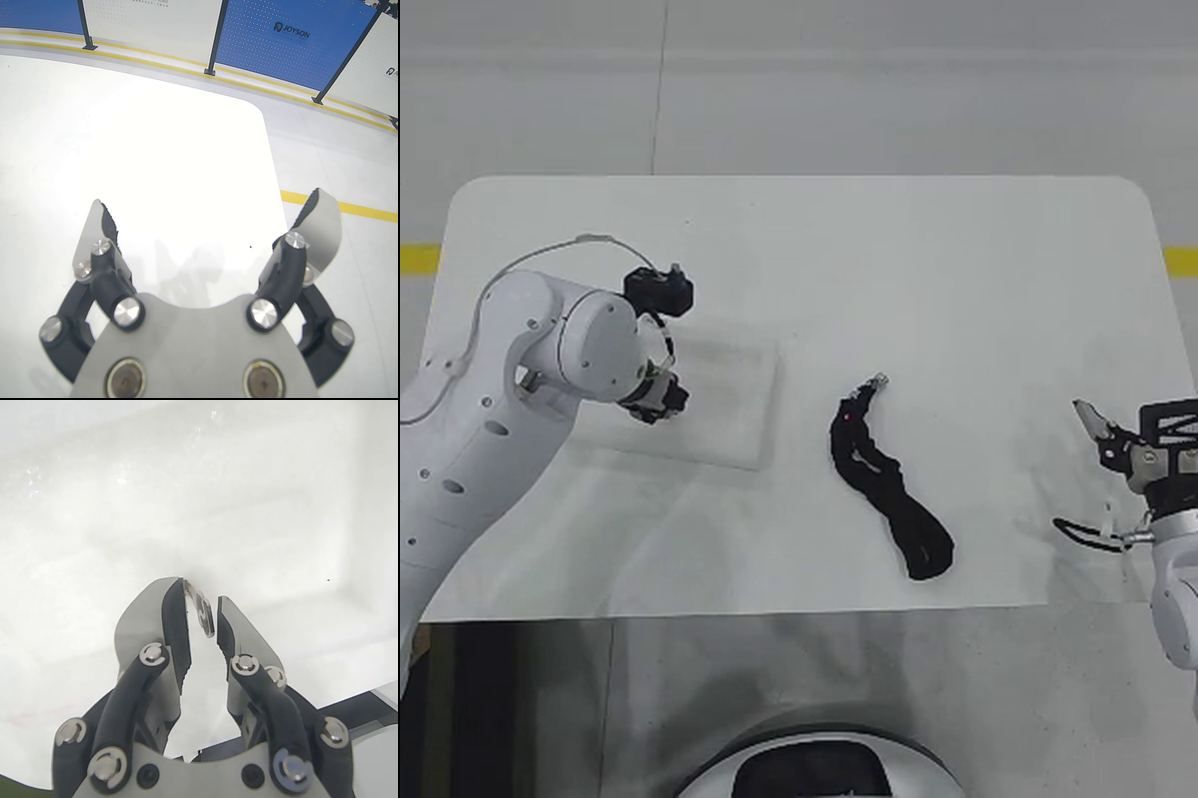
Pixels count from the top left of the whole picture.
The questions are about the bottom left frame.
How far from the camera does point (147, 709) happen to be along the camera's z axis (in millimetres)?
81

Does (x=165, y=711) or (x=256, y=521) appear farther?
(x=256, y=521)

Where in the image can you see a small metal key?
(202,611)

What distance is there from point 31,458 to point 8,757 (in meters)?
0.315

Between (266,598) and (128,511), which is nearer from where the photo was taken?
(128,511)

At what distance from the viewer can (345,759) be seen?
0.064m

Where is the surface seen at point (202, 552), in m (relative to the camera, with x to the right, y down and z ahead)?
(0.002, -0.027, 0.147)

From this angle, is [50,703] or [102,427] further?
[50,703]

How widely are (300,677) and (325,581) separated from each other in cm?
11.7

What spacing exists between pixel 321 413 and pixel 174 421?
0.232ft

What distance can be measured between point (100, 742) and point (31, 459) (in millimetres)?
126

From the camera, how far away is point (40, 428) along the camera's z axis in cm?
10.8

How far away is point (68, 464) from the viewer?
11.6cm

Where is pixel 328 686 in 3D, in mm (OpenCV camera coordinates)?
(139, 93, 263)

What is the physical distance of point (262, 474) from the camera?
12.5 centimetres

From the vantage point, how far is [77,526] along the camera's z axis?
5.18 inches

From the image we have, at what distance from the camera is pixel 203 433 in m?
0.113

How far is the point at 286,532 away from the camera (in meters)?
0.145
